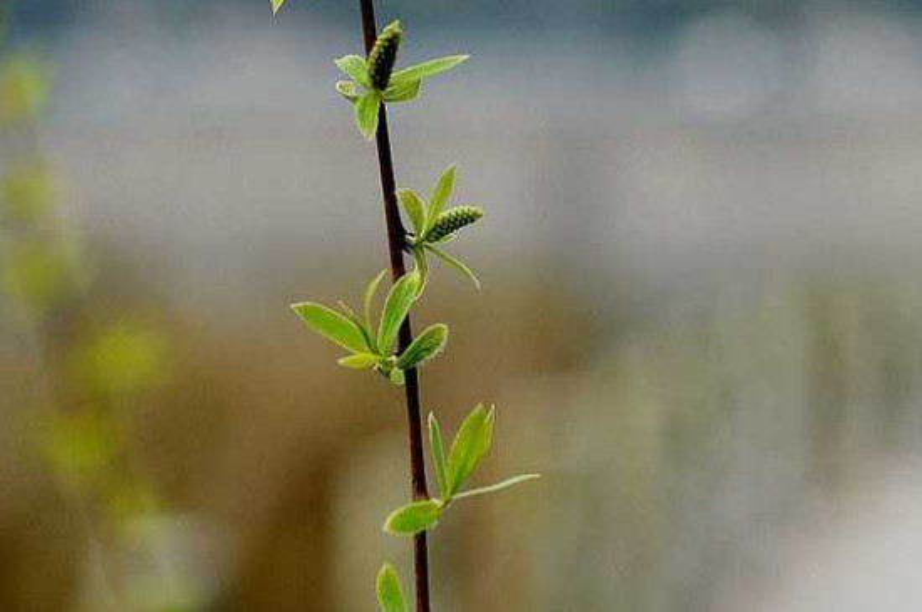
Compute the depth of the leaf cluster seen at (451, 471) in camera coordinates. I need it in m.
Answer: 0.444 m from the camera.
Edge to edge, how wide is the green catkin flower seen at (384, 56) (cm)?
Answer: Somewhere near 0.5 cm.
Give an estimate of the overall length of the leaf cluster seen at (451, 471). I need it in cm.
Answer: I'd put the leaf cluster seen at (451, 471) at 3.5 cm.
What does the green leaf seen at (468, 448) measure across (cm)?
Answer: Around 0.8 cm across.
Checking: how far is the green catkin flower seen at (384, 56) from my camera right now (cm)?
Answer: Looks like 40.9 cm.
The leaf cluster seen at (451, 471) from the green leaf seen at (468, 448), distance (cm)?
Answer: 0.7 cm
